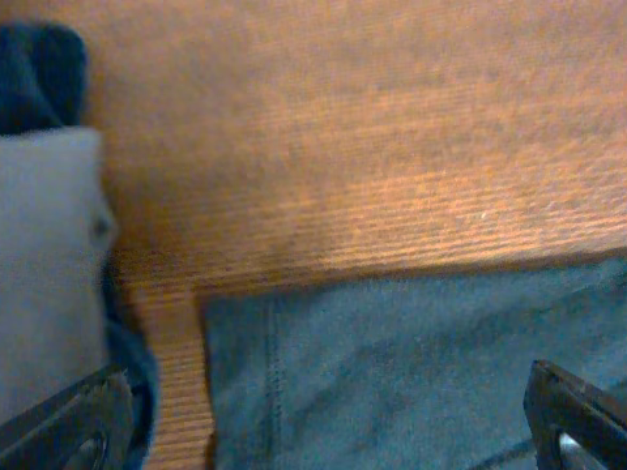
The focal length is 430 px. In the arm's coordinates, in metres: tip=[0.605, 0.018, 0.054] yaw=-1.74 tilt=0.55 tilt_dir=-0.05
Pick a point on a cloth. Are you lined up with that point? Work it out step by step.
Cloth: pixel (370, 370)
Going straight down, the gripper lands at: (339, 344)
Error right in the image ~ 0.011 m
Error up in the image ~ -0.008 m
Image right, in the arm's axes = (cos(yaw), sin(yaw)) = (cos(-1.74), sin(-1.74)) = (-0.168, -0.986)
Image up, in the arm's axes = (-sin(yaw), cos(yaw)) = (0.986, -0.168)
Move = error right * image right + error up * image up = 0.011 * (-0.168, -0.986) + (-0.008) * (0.986, -0.168) = (-0.010, -0.010) m
Target = tip + move = (0.605, 0.018) + (-0.010, -0.010) = (0.595, 0.008) m
Distance to move = sqrt((-0.010)**2 + (-0.010)**2) = 0.014 m
Lined up (within 0.02 m)? 0.014 < 0.02, so yes
